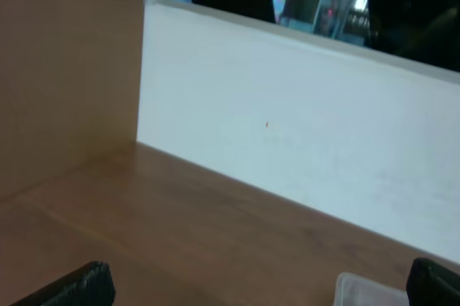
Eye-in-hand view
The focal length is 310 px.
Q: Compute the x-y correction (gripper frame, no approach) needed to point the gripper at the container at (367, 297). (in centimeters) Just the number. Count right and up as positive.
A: [16, -29]
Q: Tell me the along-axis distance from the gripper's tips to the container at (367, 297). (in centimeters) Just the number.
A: 24
